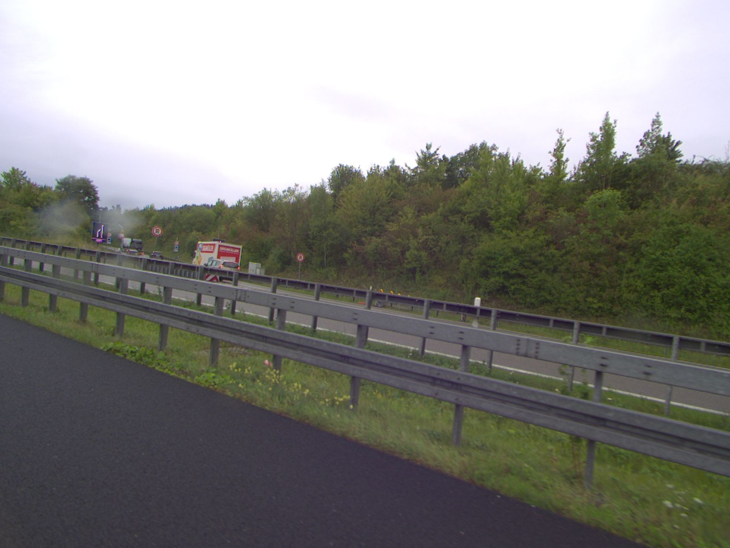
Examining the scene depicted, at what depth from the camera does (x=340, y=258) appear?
43.4 meters

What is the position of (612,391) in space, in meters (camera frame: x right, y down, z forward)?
(4.03, 1.83, 7.08)

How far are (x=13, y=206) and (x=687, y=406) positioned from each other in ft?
229

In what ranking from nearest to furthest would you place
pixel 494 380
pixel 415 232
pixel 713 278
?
1. pixel 494 380
2. pixel 713 278
3. pixel 415 232

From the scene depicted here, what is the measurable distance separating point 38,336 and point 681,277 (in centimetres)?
2592

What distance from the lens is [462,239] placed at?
35.1 metres

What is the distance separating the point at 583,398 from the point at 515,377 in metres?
1.06

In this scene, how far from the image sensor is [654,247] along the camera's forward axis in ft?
77.2

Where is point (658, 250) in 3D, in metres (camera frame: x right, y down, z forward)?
(15.63, -1.21, 23.18)

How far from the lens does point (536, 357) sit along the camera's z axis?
13.5 feet

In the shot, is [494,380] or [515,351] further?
[494,380]

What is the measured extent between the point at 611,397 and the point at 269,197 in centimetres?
7312

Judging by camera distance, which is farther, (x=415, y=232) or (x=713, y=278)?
(x=415, y=232)

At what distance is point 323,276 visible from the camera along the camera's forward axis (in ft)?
143

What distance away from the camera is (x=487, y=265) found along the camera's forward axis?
30.4 metres

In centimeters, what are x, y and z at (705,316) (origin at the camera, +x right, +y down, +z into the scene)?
(1718, 206, 2179)

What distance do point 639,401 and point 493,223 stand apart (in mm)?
26760

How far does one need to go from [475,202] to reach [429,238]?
16.9 ft

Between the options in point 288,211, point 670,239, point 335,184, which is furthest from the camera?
point 335,184

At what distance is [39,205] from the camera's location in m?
59.7

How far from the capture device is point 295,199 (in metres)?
49.6

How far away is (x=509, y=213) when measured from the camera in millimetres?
31086
